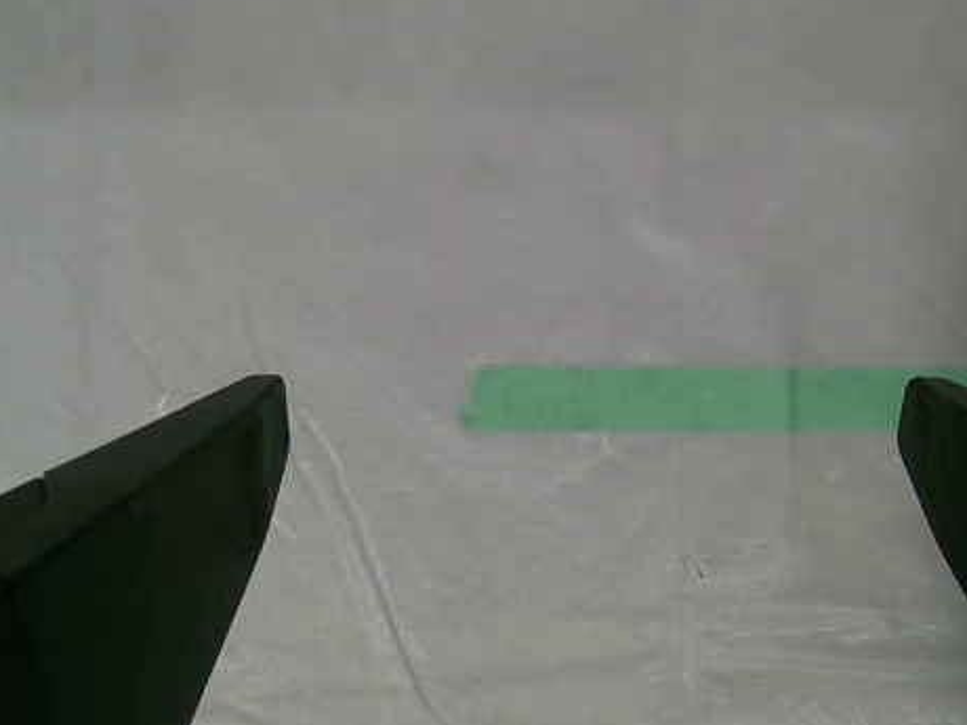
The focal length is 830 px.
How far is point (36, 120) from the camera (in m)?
0.242
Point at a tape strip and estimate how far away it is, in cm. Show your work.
Position in the image: (663, 400)
Endpoints: (757, 368), (757, 431)
Span in pixels = 431 - 368 = 63 px
True span ~ 1.9 cm
Distance from the camera = focal length * true span / span in pixels = 830 * 1.9 / 63 = 25.0 cm
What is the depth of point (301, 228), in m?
0.242
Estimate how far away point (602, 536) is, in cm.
24.1
